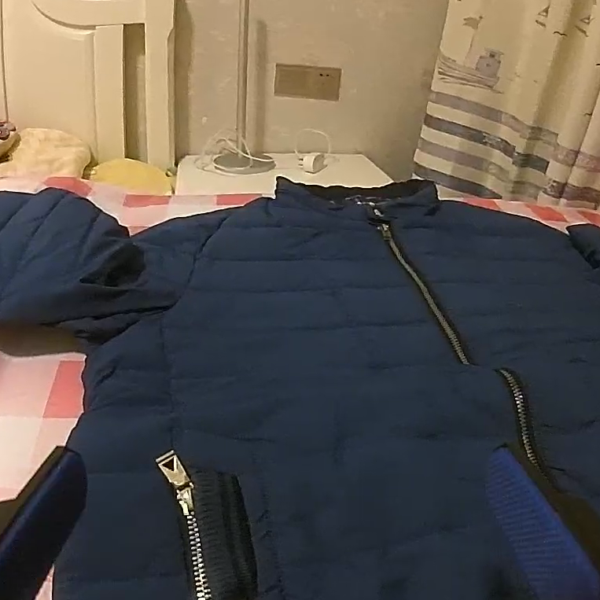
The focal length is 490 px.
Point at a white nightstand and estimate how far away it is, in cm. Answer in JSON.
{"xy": [347, 171], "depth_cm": 116.9}
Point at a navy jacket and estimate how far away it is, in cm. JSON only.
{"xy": [269, 341], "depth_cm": 34.9}
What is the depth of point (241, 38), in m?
1.088
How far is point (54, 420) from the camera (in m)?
0.285
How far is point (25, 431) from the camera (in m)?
0.273
